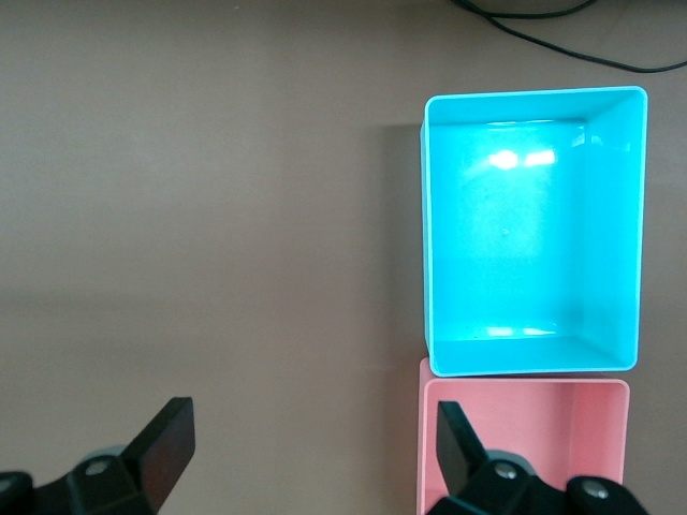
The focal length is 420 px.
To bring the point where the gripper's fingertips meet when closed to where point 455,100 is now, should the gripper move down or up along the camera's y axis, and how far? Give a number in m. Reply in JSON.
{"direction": "up", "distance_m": 0.236}

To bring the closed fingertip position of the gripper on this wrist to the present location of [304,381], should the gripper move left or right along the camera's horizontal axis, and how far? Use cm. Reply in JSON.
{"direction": "left", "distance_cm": 4.9}

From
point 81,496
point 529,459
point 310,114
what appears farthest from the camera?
point 529,459

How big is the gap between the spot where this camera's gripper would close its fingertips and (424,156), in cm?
40.3

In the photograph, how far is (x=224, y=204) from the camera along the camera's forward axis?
57.2 cm

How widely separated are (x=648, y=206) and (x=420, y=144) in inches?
12.60

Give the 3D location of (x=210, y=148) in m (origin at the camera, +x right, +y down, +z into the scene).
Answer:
(-0.184, -0.151, 0.564)

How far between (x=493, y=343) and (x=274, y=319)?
30.5 centimetres

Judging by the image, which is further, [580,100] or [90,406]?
[90,406]

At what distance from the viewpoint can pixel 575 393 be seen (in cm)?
58.1

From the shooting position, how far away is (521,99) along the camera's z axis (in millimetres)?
463

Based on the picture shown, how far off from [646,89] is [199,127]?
59.5 centimetres

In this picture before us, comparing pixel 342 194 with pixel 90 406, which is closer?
pixel 342 194

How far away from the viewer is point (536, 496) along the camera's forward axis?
0.327 feet

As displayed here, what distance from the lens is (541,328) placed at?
0.578 m

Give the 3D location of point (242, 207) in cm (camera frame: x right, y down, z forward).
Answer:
(-14.3, -7.1, 57.2)

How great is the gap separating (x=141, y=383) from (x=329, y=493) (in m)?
0.321

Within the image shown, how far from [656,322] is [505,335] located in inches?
8.23

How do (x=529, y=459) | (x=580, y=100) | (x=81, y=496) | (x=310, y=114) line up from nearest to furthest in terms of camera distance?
(x=81, y=496), (x=580, y=100), (x=310, y=114), (x=529, y=459)

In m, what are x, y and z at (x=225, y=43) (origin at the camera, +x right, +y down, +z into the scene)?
(-0.160, -0.287, 0.548)

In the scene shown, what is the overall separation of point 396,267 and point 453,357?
0.459ft

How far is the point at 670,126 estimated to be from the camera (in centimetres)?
54.3

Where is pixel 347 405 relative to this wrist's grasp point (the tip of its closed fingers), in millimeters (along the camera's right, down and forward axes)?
(12, 150, 434)

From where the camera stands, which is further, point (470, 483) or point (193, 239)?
point (193, 239)

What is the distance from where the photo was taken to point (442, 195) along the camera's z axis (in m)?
0.563

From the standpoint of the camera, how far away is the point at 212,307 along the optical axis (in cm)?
58.8

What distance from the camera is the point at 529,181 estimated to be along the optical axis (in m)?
0.557
